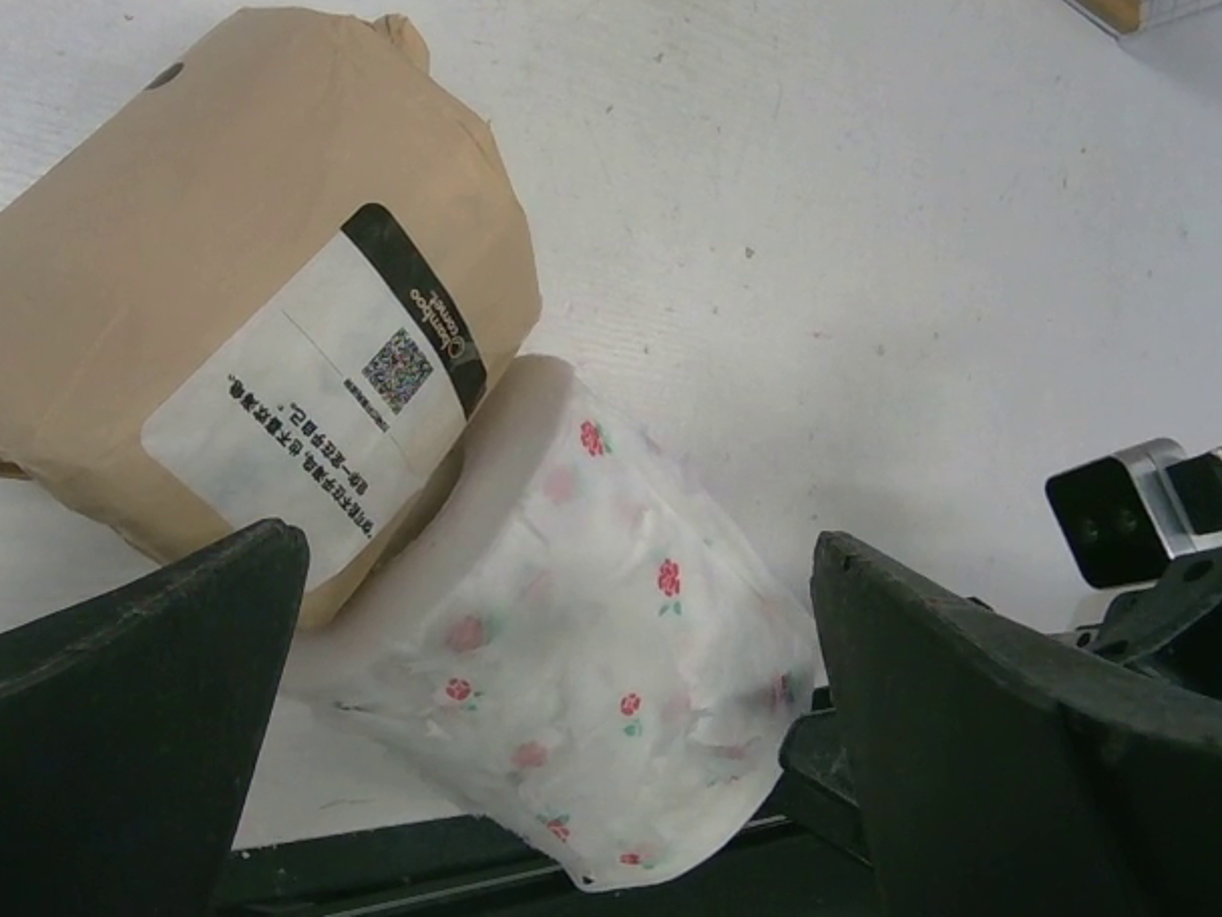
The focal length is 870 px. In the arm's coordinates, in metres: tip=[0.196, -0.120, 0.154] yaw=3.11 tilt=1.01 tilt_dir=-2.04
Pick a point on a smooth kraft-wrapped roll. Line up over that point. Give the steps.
Smooth kraft-wrapped roll: at (199, 294)
Where the gripper would land: (407, 513)
Gap right in the picture ~ -0.048 m
Gap up in the picture ~ 0.044 m
Picture right, in the arm's axes = (cos(yaw), sin(yaw)) = (cos(3.11), sin(3.11)) = (-1.000, 0.032)
Picture up, in the arm's axes = (-sin(yaw), cos(yaw)) = (-0.032, -1.000)
Move = gap right * picture right + gap up * picture up = -0.048 * (-1.000, 0.032) + 0.044 * (-0.032, -1.000) = (0.047, -0.046) m
New position = tip + move = (0.196, -0.120) + (0.047, -0.046) = (0.243, -0.166) m
Length of the move = sqrt(0.047**2 + (-0.046)**2) = 0.066 m
Lined up already (within 0.02 m)? 0.066 >= 0.02, so no
